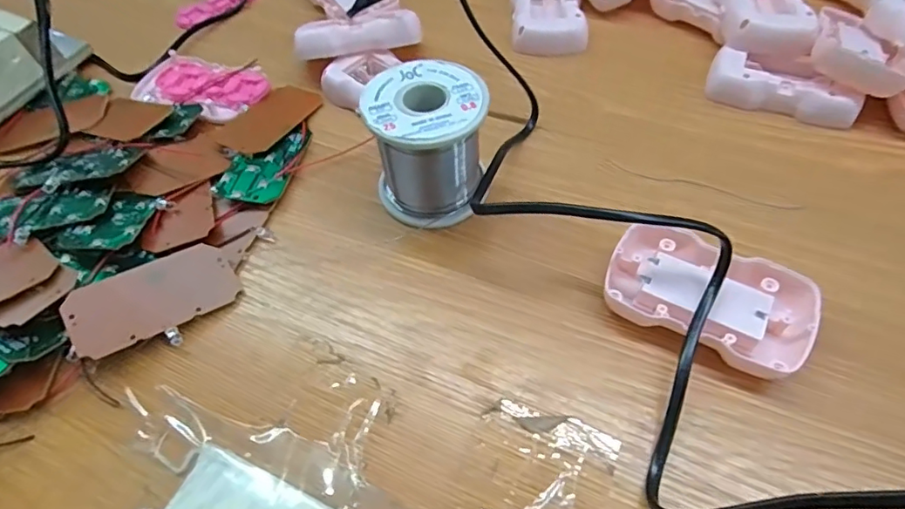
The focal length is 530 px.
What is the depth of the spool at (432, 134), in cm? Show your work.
Edge pixels: (423, 59), (424, 228)
Physical size: about 9.0 cm
Size in pixels = sqrt((424 - 423)^2 + (228 - 59)^2) = 169 px
Distance from the camera = focal length * physical size / size in pixels = 530 * 9.0 / 169 = 28.2 cm
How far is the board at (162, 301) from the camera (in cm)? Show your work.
Edge pixels: (66, 332), (233, 269)
Physical size: about 8.7 cm
Size in pixels = sqrt((233 - 66)^2 + (332 - 269)^2) = 178 px
Distance from the camera = focal length * physical size / size in pixels = 530 * 8.7 / 178 = 25.9 cm
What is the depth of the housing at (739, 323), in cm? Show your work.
Edge pixels: (610, 257), (815, 340)
Physical size: about 10.4 cm
Size in pixels = sqrt((815 - 610)^2 + (340 - 257)^2) = 221 px
Distance from the camera = focal length * physical size / size in pixels = 530 * 10.4 / 221 = 24.9 cm
